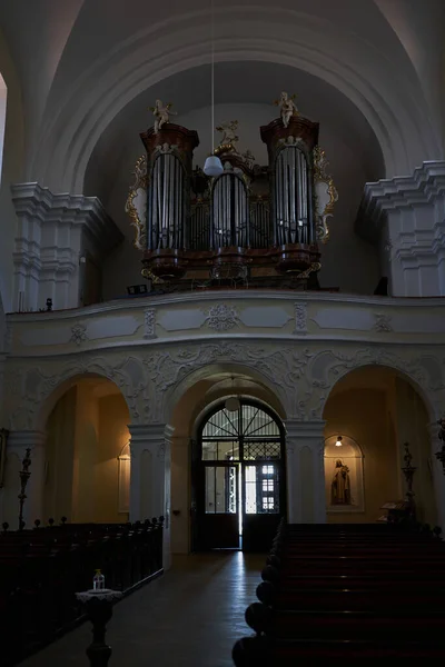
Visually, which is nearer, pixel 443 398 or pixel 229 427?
pixel 443 398

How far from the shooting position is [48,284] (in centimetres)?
1703

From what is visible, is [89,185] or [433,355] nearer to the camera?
[433,355]

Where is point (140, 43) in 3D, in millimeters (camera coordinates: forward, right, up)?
(18172, -2003, 7100)

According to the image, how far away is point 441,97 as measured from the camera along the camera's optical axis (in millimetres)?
16953

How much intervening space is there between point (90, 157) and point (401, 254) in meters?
7.88

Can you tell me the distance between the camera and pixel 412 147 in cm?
1736

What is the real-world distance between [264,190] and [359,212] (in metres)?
2.45

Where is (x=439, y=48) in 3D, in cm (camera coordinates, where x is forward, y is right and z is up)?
(1638, 480, 630)

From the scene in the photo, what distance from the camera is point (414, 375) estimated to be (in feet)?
46.4

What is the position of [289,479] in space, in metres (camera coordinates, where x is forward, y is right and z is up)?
(13.66, 1.24, -2.70)

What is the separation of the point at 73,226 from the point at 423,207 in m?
8.09

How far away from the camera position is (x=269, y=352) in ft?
45.9

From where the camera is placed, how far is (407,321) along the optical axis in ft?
47.1

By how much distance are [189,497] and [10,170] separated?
845cm

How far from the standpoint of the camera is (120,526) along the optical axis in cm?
1212

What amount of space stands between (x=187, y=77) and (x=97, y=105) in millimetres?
2445

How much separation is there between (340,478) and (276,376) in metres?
5.29

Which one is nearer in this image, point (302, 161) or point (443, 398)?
point (443, 398)

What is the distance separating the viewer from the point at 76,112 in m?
18.1

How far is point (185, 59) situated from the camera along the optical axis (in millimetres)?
18516
